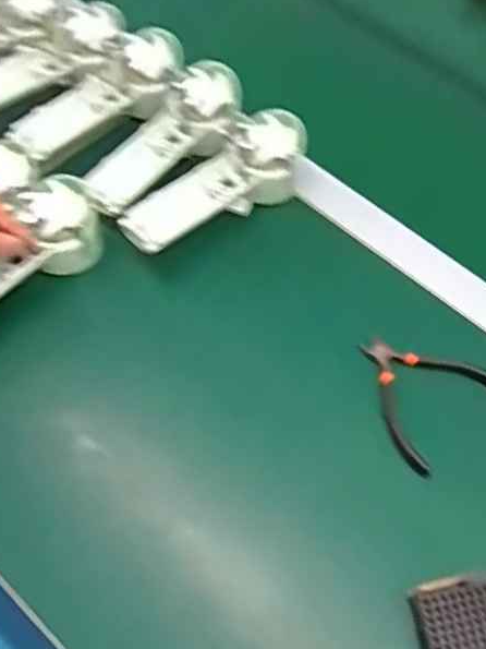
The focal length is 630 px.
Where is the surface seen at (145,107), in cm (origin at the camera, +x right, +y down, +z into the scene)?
(-8.8, -19.5, 63.3)

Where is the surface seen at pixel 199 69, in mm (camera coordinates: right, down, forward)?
(-36, -225, 620)

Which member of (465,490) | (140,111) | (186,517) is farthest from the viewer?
(140,111)

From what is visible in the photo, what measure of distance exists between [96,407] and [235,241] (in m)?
0.193

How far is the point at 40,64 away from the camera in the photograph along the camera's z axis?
65.9cm

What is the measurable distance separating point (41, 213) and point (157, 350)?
0.142 meters

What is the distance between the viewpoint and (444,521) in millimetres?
491

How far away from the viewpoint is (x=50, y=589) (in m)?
0.567

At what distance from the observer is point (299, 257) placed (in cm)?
58.1

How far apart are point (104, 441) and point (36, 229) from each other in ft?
0.610

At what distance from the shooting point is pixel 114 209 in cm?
54.9

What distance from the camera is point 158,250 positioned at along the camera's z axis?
0.536m

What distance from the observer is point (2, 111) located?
0.620 metres

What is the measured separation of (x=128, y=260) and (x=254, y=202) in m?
0.124

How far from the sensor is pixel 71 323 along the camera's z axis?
56.0 cm

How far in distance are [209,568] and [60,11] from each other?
0.549 m

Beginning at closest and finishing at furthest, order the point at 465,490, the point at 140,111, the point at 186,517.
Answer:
1. the point at 465,490
2. the point at 186,517
3. the point at 140,111

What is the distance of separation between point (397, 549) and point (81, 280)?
351 millimetres

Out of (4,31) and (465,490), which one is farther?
(4,31)

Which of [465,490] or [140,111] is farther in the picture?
[140,111]

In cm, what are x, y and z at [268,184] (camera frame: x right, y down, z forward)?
(2.4, -11.7, 57.6)

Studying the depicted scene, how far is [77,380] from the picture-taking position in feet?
1.855
